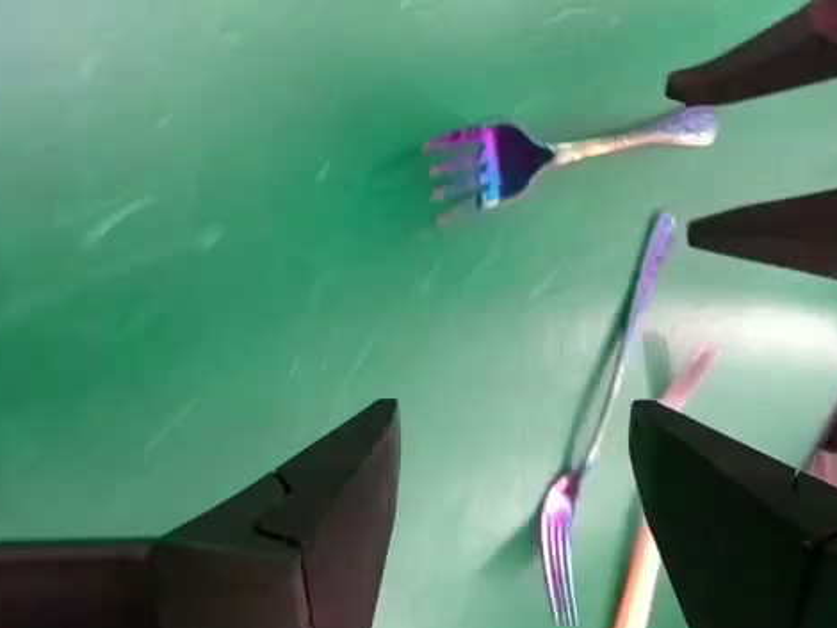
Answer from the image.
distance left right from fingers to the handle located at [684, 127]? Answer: 0.091 m right
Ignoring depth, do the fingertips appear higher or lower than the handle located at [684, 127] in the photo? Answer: lower
